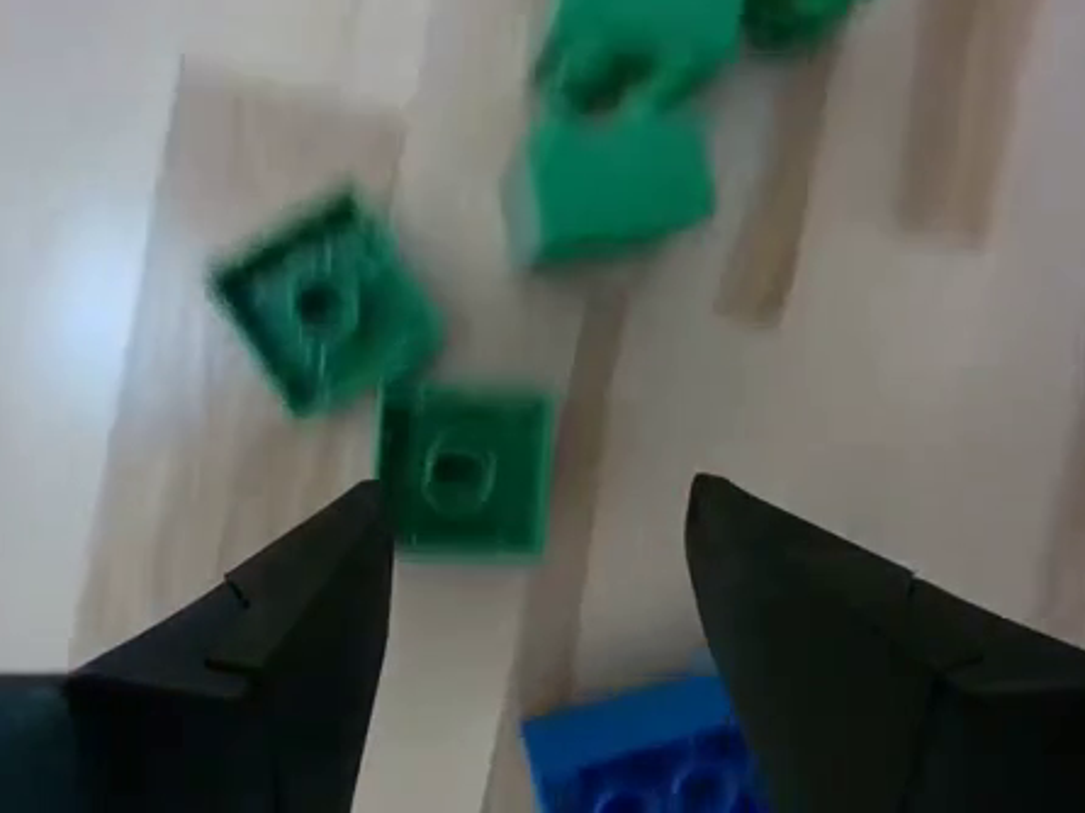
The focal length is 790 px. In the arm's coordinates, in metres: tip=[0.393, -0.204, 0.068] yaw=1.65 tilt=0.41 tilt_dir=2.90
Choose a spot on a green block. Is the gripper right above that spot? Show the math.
Green block: pixel (324, 303)
Going straight down, the gripper lands at: (494, 496)
Error right in the picture: about -0.030 m
Error up in the picture: about 0.036 m
Picture right, in the arm's axes = (cos(yaw), sin(yaw)) = (cos(1.65), sin(1.65)) = (-0.079, 0.997)
Picture up, in the arm's axes = (-sin(yaw), cos(yaw)) = (-0.997, -0.079)
Move = error right * picture right + error up * picture up = -0.030 * (-0.079, 0.997) + 0.036 * (-0.997, -0.079) = (-0.034, -0.033) m
Goal = tip + move = (0.393, -0.204) + (-0.034, -0.033) = (0.359, -0.237) m
Length of the move = sqrt((-0.034)^2 + (-0.033)^2) = 0.047 m
Lined up (within 0.02 m)? 0.047 >= 0.02, so no
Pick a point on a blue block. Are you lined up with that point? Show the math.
Blue block: pixel (638, 753)
Going straight down, the gripper lands at: (494, 496)
Error right in the picture: about 0.030 m
Error up in the picture: about -0.052 m
Picture right, in the arm's axes = (cos(yaw), sin(yaw)) = (cos(1.65), sin(1.65)) = (-0.079, 0.997)
Picture up, in the arm's axes = (-sin(yaw), cos(yaw)) = (-0.997, -0.079)
Move = error right * picture right + error up * picture up = 0.030 * (-0.079, 0.997) + (-0.052) * (-0.997, -0.079) = (0.049, 0.034) m
Goal = tip + move = (0.393, -0.204) + (0.049, 0.034) = (0.442, -0.170) m
Length of the move = sqrt(0.049^2 + 0.034^2) = 0.060 m
Lined up (within 0.02 m)? 0.060 >= 0.02, so no
